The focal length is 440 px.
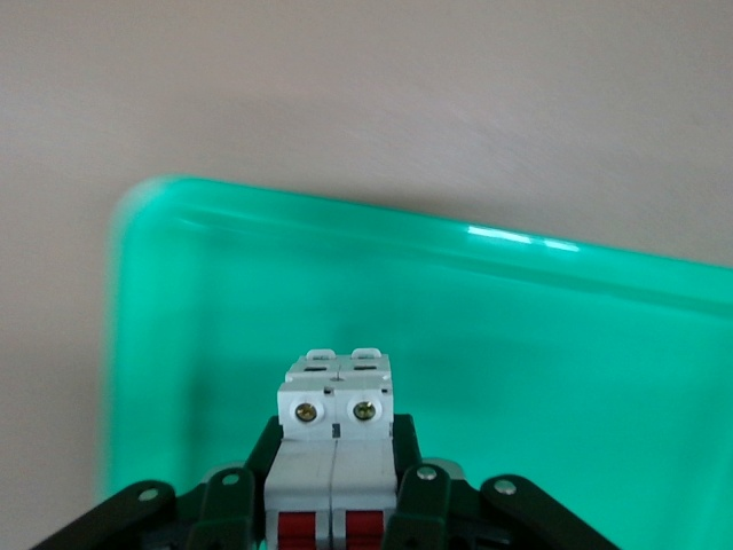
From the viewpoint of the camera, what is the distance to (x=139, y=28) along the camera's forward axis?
21.1cm

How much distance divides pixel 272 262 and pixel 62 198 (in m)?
0.118

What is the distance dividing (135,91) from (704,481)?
0.347m

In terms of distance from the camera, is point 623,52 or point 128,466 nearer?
point 623,52

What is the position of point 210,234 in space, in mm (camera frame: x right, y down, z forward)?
(-81, -22, 225)

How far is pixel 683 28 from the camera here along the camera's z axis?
0.618ft

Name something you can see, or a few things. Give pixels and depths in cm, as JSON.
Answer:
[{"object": "circuit breaker", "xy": [337, 458], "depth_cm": 12.7}]

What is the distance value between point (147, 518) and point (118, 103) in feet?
0.654

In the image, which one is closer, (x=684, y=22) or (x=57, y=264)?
(x=684, y=22)

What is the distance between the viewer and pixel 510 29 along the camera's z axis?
0.195 meters

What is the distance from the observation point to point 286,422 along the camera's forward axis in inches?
5.39

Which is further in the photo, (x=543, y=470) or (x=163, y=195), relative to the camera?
(x=543, y=470)

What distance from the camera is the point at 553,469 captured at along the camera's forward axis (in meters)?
0.232

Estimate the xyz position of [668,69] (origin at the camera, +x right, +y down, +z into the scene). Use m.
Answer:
(0.131, -0.091, 0.192)

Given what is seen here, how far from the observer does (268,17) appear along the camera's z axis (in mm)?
204

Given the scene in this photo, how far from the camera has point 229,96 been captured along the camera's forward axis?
213 millimetres

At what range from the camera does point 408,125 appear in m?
0.207

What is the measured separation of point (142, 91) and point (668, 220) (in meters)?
0.259
